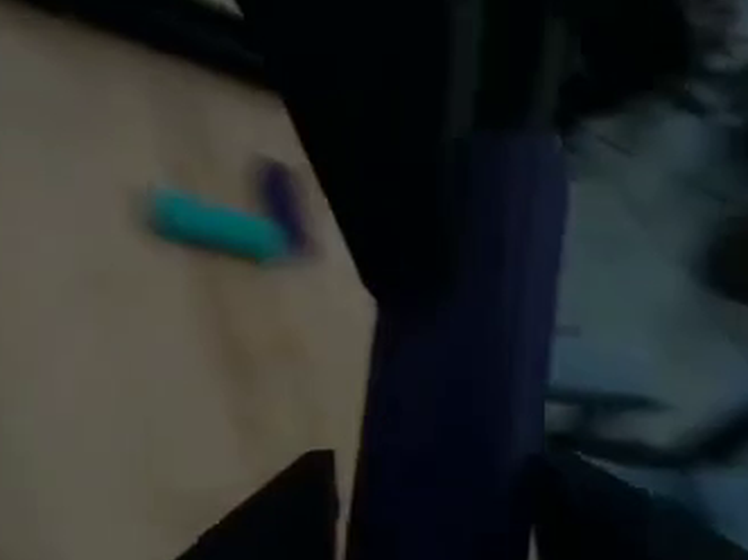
In this camera frame, the fingers aim at the block seen at 453,407 once they move up.
Looking through the camera, the block seen at 453,407 is about 4.0 inches away.
